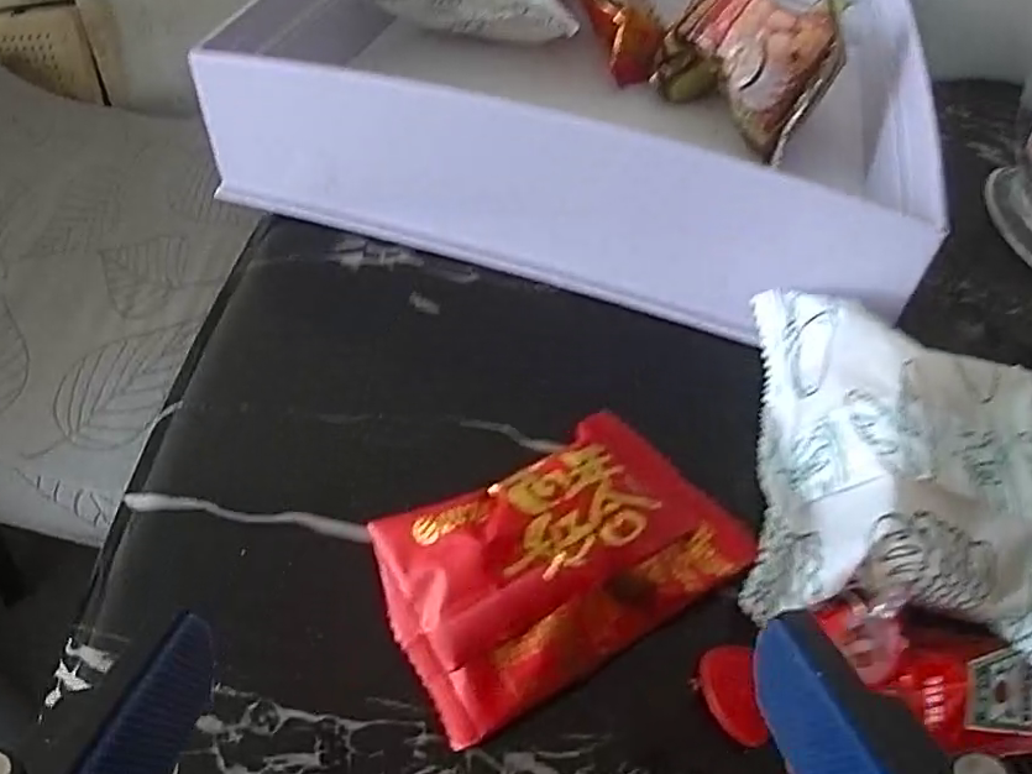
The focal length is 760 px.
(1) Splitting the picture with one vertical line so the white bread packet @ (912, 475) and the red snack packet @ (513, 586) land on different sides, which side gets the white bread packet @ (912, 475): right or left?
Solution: right
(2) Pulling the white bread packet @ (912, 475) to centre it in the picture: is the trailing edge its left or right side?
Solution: right
